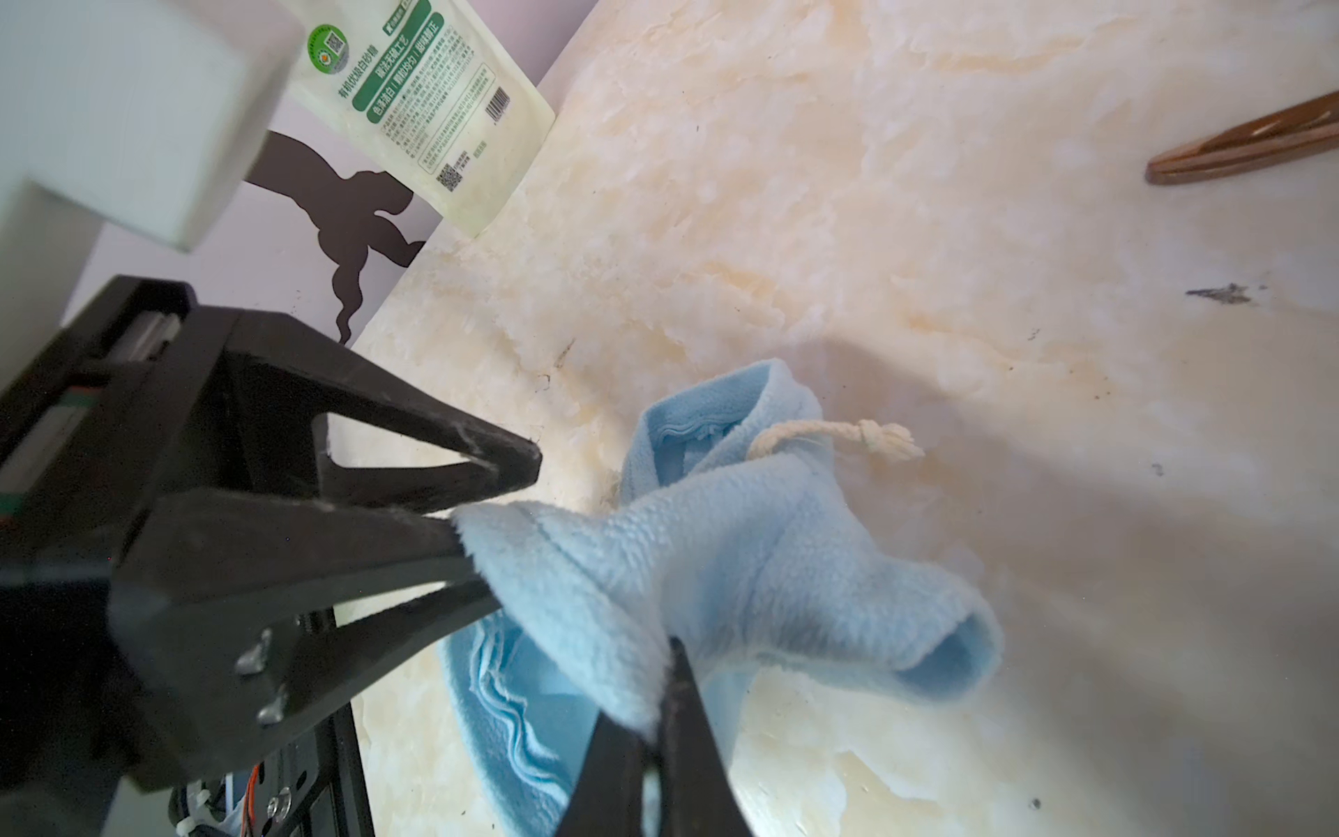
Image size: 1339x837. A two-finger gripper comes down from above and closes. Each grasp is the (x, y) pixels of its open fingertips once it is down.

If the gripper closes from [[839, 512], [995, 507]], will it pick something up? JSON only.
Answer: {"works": false, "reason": "misses"}

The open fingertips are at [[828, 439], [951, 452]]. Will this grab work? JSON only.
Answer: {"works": true}

